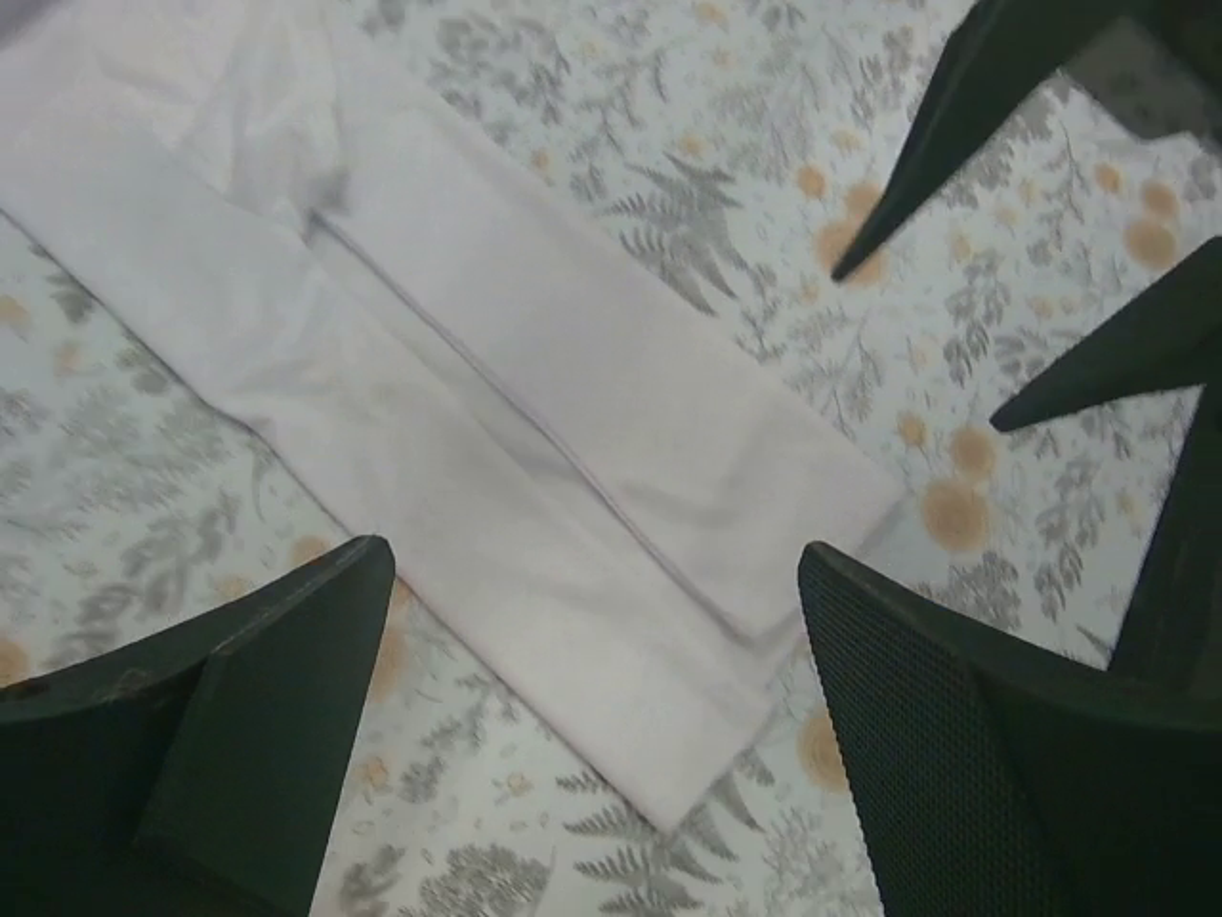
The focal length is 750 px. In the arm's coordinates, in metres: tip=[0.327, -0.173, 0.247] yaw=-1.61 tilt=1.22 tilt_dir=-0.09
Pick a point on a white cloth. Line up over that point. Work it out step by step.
White cloth: at (596, 488)
Spot straight below the gripper: (527, 658)
Offset right in the picture ≈ 0.034 m
Offset up in the picture ≈ 0.087 m
Picture right, in the arm's axes = (cos(yaw), sin(yaw)) = (cos(-1.61), sin(-1.61)) = (-0.039, -0.999)
Picture up, in the arm's axes = (-sin(yaw), cos(yaw)) = (0.999, -0.039)
Move = offset right × picture right + offset up × picture up = 0.034 × (-0.039, -0.999) + 0.087 × (0.999, -0.039) = (0.086, -0.037) m
Goal = tip + move = (0.327, -0.173) + (0.086, -0.037) = (0.413, -0.210) m
Distance to move = √(0.086² + (-0.037)²) = 0.094 m
Already lined up (within 0.02 m)? 0.094 ≥ 0.02, so no
